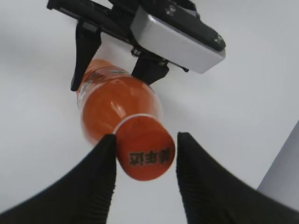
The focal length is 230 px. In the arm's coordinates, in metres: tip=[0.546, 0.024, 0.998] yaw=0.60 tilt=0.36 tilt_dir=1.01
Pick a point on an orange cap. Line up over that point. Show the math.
Orange cap: pixel (144, 154)
Where the gripper would land: (148, 151)
Offset right in the image ≈ -0.005 m
Offset up in the image ≈ 0.005 m
Image right, in the arm's axes = (cos(yaw), sin(yaw)) = (cos(0.60), sin(0.60)) = (0.825, 0.565)
Image up, in the arm's axes = (-sin(yaw), cos(yaw)) = (-0.565, 0.825)
Move = offset right × image right + offset up × image up = -0.005 × (0.825, 0.565) + 0.005 × (-0.565, 0.825) = (-0.007, 0.001) m
Goal = tip + move = (0.546, 0.024) + (-0.007, 0.001) = (0.539, 0.025) m
Length of the move = √((-0.007)² + 0.001²) = 0.007 m
Lined up before the move (within 0.02 m)? 0.007 < 0.02, so yes
